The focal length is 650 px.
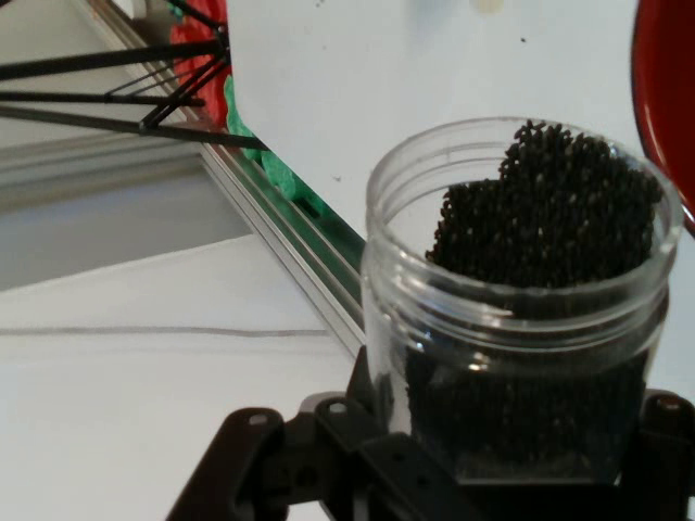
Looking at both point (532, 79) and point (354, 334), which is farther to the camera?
point (354, 334)

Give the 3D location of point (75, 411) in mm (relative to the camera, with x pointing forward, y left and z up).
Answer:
(700, 287, -160)

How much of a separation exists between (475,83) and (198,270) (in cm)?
58.3

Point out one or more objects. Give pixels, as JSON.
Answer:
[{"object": "jar", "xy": [521, 303]}]

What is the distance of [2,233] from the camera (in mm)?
964

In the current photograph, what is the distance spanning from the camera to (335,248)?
0.848m

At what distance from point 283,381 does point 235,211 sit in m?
0.389

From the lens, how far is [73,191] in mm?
1069

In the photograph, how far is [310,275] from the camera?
80.9 centimetres

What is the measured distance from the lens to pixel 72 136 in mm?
1105

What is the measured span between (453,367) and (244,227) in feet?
2.968

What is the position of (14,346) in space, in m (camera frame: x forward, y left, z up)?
(0.773, 0.388, -0.101)

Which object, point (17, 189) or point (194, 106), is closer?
point (17, 189)

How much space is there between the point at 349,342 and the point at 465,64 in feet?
1.254

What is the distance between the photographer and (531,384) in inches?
4.95

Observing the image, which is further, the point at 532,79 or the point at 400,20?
the point at 400,20

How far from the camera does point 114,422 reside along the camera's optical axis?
69.1 centimetres

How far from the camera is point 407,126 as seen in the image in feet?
1.685
